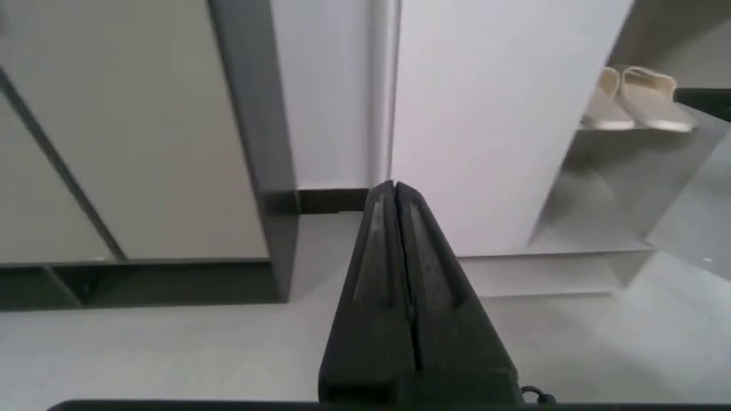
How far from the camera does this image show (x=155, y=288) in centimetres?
64.4

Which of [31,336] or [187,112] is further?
[31,336]

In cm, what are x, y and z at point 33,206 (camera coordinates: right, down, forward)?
(-42.9, -0.6, 47.8)

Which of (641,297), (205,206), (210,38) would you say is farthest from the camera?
(641,297)

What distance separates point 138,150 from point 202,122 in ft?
0.30

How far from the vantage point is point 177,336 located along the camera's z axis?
598 mm

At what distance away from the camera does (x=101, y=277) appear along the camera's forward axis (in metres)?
0.65

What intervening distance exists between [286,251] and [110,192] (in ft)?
0.88

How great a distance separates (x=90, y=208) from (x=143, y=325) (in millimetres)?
230

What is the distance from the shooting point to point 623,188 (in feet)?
2.08

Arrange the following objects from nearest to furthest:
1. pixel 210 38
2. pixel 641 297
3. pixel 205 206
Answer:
pixel 210 38 < pixel 205 206 < pixel 641 297

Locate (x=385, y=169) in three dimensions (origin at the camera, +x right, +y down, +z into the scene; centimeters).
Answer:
(2.6, -5.1, 45.8)

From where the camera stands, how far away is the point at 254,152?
1.479ft

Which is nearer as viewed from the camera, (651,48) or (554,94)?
(554,94)

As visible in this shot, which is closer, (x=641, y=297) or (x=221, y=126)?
(x=221, y=126)

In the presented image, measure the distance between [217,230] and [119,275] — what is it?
286 millimetres

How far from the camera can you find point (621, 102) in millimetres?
515

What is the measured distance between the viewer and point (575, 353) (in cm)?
59.1

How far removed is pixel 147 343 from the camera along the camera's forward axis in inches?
23.20

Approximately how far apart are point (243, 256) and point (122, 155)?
0.21 meters

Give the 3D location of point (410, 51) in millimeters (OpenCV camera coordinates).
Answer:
(45, -156, 364)

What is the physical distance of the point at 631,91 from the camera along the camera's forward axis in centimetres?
52.6

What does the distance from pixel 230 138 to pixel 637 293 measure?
0.73 meters
